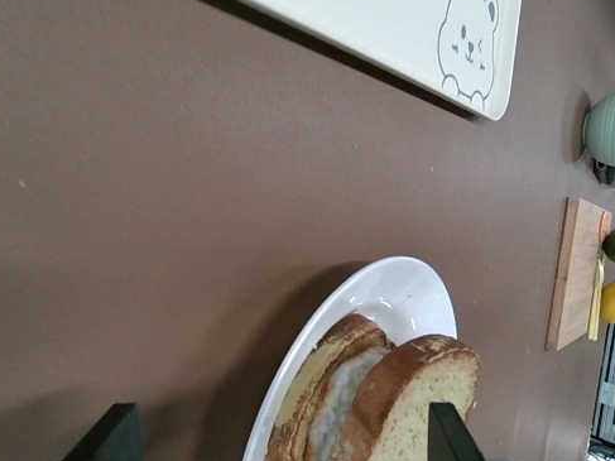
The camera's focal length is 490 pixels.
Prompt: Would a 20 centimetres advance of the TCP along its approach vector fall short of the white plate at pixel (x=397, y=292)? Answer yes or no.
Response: no

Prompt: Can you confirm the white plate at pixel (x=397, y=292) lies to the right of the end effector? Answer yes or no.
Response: yes

